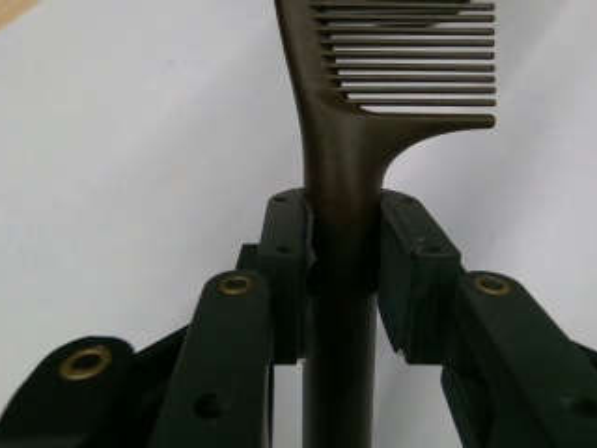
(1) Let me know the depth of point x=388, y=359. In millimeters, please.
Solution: Roughly 155 millimeters.
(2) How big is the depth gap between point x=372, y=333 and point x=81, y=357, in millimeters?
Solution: 39 millimeters farther.
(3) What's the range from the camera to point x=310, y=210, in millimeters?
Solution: Roughly 96 millimeters from the viewpoint.
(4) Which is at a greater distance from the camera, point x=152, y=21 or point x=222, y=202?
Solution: Point x=152, y=21.
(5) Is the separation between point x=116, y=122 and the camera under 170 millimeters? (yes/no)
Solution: no
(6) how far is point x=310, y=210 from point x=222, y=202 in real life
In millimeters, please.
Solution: I'd say 101 millimeters.
